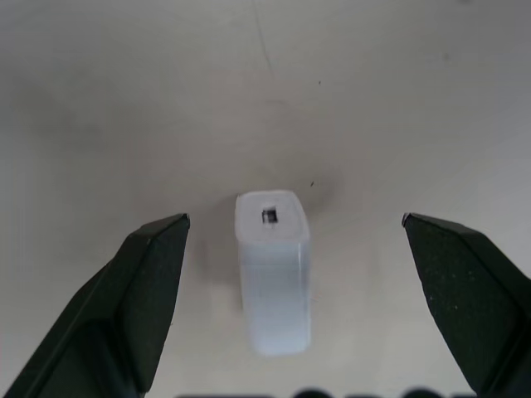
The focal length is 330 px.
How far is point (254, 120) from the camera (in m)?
0.121
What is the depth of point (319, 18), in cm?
10.9
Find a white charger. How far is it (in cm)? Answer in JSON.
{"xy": [271, 224], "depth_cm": 9.6}
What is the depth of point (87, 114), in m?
0.114
